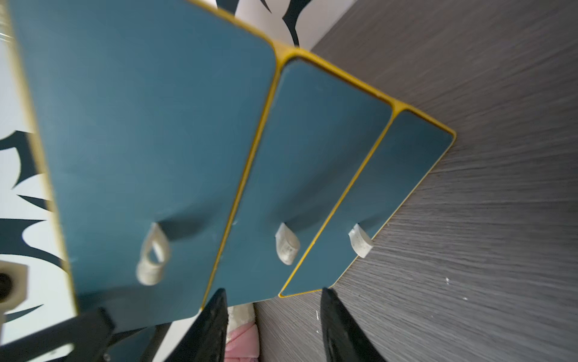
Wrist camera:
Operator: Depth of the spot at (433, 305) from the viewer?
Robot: 15 cm
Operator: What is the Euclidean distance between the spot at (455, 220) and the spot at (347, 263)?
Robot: 10 cm
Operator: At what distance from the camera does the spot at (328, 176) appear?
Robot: 12 cm
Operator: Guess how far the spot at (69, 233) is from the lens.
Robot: 9 cm
